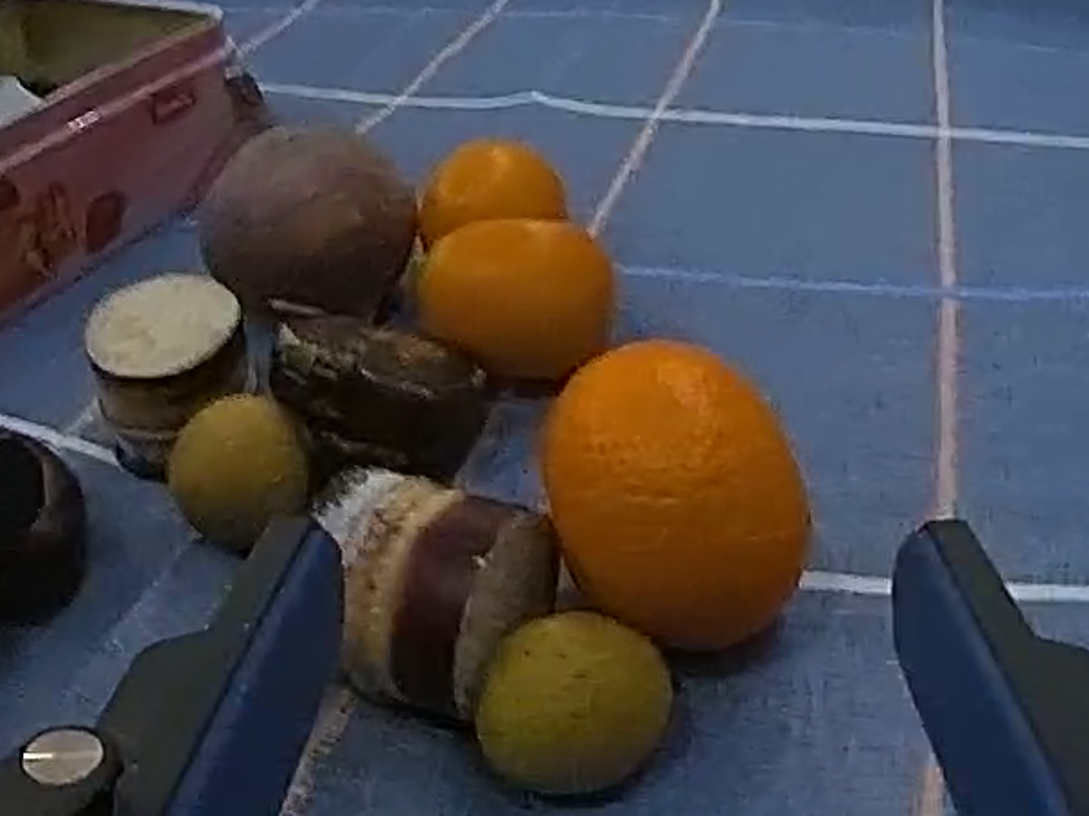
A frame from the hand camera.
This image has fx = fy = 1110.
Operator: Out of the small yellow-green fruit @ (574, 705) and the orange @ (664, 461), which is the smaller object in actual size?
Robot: the small yellow-green fruit
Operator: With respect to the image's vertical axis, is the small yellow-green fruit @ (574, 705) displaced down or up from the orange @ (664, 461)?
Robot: down
